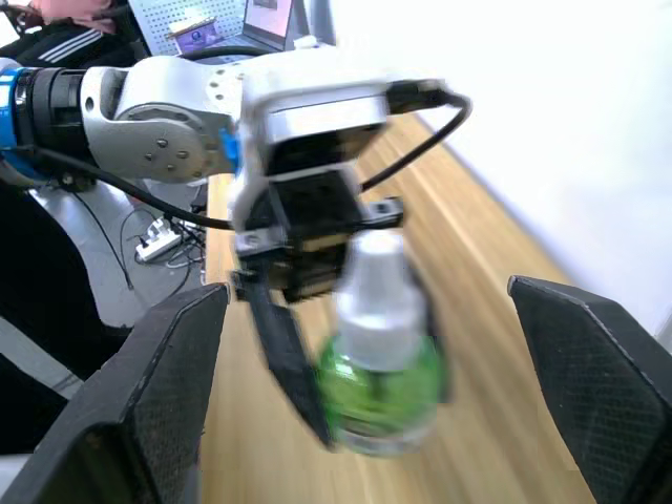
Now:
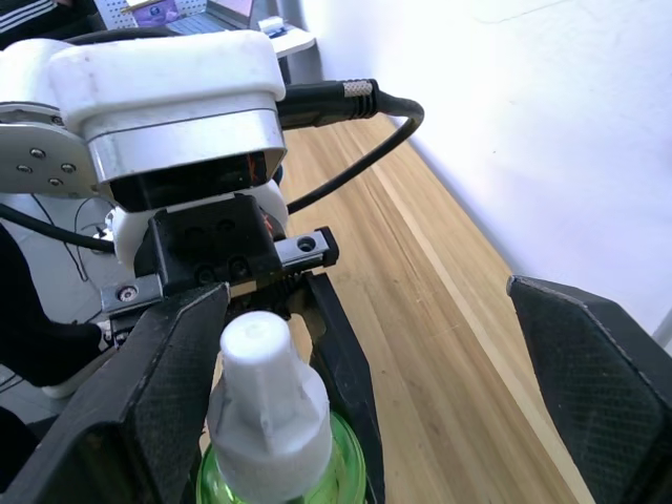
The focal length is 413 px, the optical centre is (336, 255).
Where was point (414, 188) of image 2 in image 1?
[451, 187]
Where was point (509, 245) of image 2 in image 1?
[544, 235]
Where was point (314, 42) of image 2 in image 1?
hidden
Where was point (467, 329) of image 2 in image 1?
[507, 309]
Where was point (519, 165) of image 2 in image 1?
[551, 160]
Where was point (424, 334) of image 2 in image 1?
[467, 314]
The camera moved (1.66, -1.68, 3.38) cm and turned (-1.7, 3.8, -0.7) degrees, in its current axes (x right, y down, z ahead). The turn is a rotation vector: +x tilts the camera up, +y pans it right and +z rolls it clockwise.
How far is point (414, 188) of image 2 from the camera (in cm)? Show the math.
Match in image 1: (451, 187)
Lens distortion: small
Corrected for the turn = (451, 187) rotated by (1.7, -3.8, 0.7) degrees = (423, 177)
Disparity in y = 177 - 188 = -11 px
Pixels from centre = 177 - 255 = -78 px
Depth = (focal length * move down - pixels from centre * move ahead) / disparity = (413 * (-1.68) - (-78) * 3.38) / (-11) = (-693.84 - (-263.64)) / (-11) = -430.2 / (-11) = 39.1 cm
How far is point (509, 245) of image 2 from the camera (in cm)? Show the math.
Match in image 1: (544, 235)
Lens distortion: small
Corrected for the turn = (544, 235) rotated by (1.7, -3.8, 0.7) degrees = (511, 226)
Disparity in y = 226 - 245 = -19 px
Pixels from centre = 226 - 255 = -29 px
Depth = (focal length * move down - pixels from centre * move ahead) / disparity = (413 * (-1.68) - (-29) * 3.38) / (-19) = (-693.84 - (-98.02)) / (-19) = -595.82 / (-19) = 31.4 cm
